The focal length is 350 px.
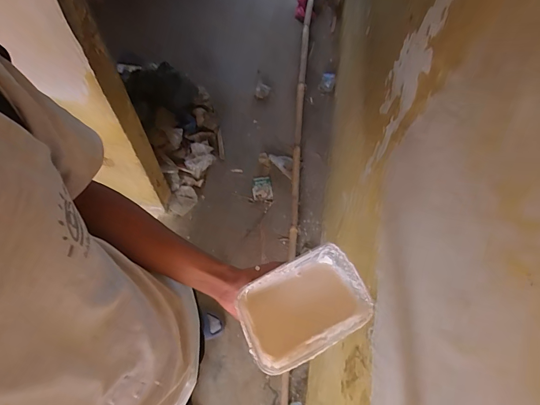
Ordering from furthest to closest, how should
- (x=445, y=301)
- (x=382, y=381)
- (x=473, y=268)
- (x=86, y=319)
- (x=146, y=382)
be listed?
(x=382, y=381) > (x=445, y=301) > (x=473, y=268) > (x=146, y=382) > (x=86, y=319)

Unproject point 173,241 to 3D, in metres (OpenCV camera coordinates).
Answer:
(-0.138, 0.056, 0.496)

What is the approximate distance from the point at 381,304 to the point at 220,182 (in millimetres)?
1103

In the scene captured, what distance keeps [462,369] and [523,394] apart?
0.107m

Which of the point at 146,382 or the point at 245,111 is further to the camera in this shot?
the point at 245,111

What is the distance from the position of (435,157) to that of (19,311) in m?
0.578

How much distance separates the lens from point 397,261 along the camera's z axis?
0.695 m

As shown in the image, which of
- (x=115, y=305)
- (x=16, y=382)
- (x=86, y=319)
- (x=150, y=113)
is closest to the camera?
(x=16, y=382)

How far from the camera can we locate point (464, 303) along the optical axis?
449 millimetres

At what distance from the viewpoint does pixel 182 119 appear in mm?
1633

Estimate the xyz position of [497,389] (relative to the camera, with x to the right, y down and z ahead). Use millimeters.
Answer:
(238, 197, 368)

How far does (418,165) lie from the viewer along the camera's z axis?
0.648m

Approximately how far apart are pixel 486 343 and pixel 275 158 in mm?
1353

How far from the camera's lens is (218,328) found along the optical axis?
139.7 cm

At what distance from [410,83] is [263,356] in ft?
2.046

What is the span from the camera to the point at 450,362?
461 millimetres

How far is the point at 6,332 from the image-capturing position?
210mm

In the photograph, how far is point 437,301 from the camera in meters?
0.516

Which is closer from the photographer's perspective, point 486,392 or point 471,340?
point 486,392

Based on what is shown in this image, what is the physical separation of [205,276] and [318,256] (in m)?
0.164

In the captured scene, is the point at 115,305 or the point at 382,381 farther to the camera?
the point at 382,381

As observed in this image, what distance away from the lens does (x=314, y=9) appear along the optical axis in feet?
6.524

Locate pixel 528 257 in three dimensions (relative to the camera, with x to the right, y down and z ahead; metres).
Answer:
(0.258, 0.055, 0.356)
